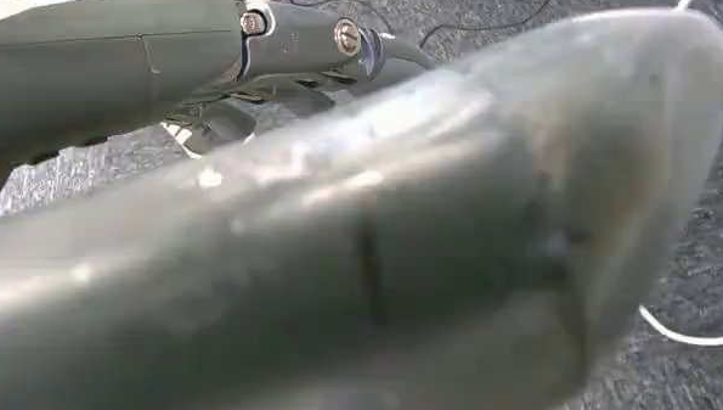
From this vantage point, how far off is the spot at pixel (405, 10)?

From the viewpoint of this photo, the spot at pixel (405, 10) is 33.4 in away.

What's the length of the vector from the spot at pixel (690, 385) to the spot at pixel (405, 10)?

Straight-line distance, the spot at pixel (690, 385) to the spot at pixel (405, 10): 24.6 in.

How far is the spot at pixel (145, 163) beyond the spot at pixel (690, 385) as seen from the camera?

The spot at pixel (145, 163) is farther from the camera than the spot at pixel (690, 385) by 9.0 in.

